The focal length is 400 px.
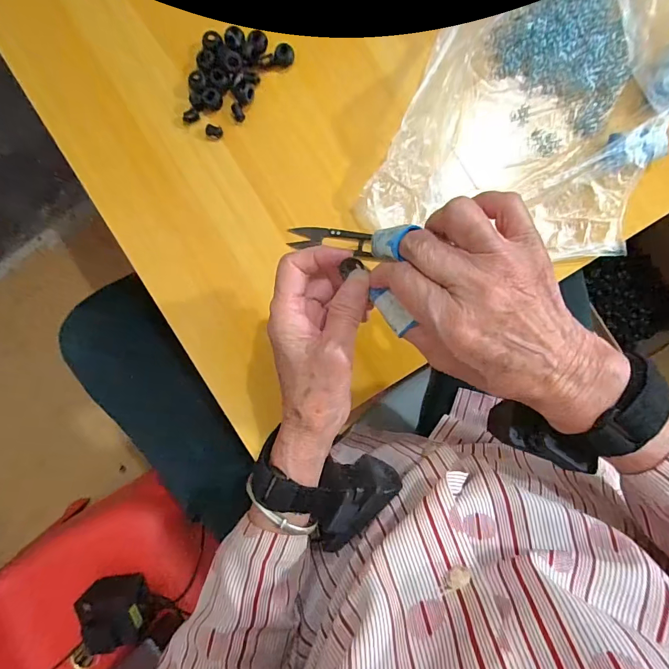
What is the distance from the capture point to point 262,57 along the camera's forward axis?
352 mm

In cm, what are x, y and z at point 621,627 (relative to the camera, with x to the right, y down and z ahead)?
(12.4, 12.7, 17.4)

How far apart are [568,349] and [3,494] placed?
1.21m

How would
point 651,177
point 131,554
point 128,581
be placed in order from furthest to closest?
point 131,554 > point 128,581 > point 651,177

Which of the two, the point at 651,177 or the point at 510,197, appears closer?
the point at 510,197

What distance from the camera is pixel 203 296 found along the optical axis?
1.195 feet

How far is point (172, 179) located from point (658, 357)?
32.28 inches

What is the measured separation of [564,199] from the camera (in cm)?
34.4

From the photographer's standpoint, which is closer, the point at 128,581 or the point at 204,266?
the point at 204,266

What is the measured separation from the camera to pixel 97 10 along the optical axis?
36.3 cm

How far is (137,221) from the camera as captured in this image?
36.2cm

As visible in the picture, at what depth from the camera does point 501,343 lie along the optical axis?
0.21 metres

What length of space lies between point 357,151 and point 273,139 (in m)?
0.08

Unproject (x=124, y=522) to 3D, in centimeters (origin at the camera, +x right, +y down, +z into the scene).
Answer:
(-35.3, 31.6, 67.9)

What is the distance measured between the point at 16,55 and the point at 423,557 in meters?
0.53

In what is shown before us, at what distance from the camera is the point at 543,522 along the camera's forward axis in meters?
0.25

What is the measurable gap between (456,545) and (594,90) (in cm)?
37.6

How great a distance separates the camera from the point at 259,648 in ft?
0.85

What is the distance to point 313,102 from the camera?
35.2cm

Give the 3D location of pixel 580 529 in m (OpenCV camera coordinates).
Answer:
(0.149, 0.118, 0.245)

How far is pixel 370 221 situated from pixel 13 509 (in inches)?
43.36

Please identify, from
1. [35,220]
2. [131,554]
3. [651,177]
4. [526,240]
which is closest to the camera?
[526,240]
